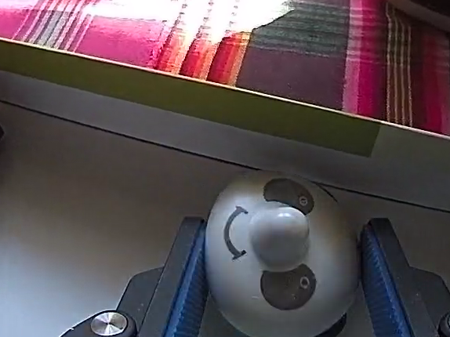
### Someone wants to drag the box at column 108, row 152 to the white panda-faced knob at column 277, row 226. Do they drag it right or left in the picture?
Right

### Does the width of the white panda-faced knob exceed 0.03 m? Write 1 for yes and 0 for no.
0

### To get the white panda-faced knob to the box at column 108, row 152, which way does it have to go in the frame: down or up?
Up

